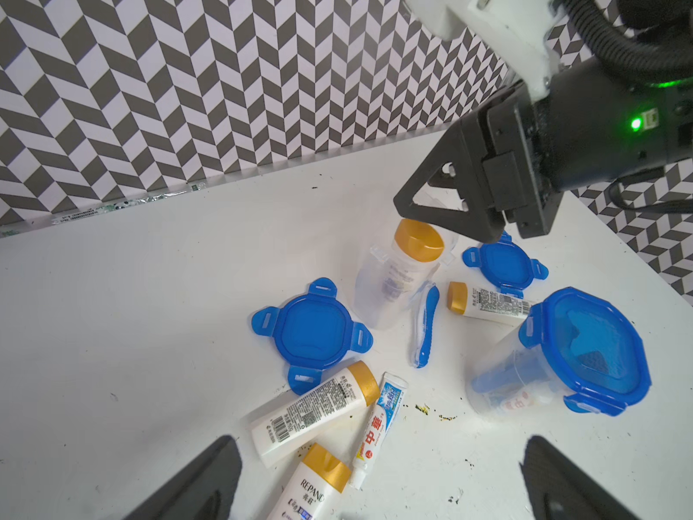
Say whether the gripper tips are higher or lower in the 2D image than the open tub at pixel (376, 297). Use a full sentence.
The gripper tips are lower in the 2D image.

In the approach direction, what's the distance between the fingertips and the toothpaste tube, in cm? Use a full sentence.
The axial distance from the jaws to the toothpaste tube is 13.2 centimeters.

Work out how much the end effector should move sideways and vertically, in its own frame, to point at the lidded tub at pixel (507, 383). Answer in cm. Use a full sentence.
The alignment correction needed for the lidded tub at pixel (507, 383) in the end effector's frame is 12.5 centimeters right and 10.7 centimeters down.

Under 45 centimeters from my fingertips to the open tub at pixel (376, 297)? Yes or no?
Yes.

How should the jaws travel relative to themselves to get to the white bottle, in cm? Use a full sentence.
In the tool frame, the white bottle is offset from the fingertips by 4.3 centimeters right, 0.6 centimeters up and 16.5 centimeters forward.

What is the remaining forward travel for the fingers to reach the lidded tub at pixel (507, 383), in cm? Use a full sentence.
In the gripper's forward direction, the gap from the tips to the lidded tub at pixel (507, 383) measures 13.1 centimeters.

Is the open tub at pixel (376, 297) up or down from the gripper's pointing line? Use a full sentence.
For pointing at the open tub at pixel (376, 297), the required vertical shift in the end effector's frame is down.

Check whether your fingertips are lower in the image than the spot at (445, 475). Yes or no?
No.

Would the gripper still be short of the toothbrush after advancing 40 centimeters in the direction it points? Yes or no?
No.

